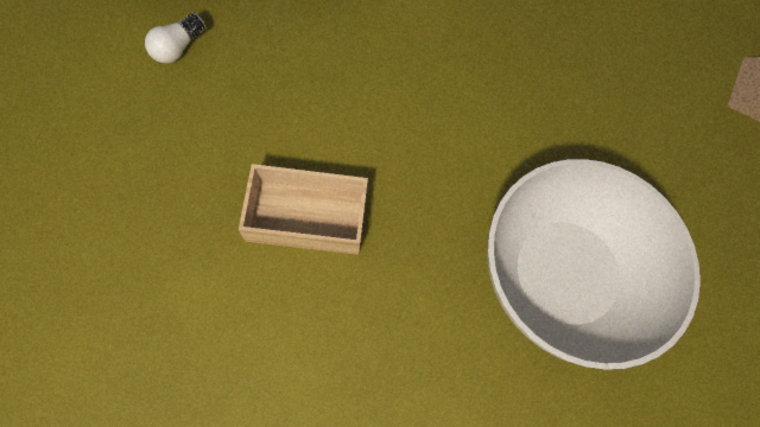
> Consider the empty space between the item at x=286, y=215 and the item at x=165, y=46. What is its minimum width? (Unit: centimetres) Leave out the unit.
9.8
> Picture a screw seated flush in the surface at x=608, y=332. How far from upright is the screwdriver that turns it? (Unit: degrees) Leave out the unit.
41
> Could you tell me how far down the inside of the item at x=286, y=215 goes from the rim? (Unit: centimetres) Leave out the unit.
2.1
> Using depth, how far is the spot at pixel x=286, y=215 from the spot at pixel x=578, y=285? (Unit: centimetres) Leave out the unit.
18.3
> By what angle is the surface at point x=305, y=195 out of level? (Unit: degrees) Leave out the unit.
0
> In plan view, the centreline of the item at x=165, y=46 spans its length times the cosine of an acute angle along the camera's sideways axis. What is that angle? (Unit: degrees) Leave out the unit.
45
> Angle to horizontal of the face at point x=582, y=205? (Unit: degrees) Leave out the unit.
43
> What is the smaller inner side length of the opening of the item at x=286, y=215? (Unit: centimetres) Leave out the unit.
3.6
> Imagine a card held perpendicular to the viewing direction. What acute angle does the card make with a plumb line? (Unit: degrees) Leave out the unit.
70
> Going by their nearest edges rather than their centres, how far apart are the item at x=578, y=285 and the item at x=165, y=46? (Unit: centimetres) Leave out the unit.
22.5
